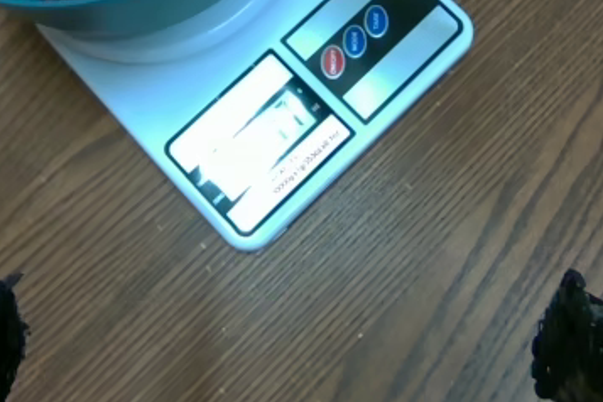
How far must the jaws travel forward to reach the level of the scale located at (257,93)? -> 15.9 centimetres
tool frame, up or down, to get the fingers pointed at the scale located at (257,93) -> down
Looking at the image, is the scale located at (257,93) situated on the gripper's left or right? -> left
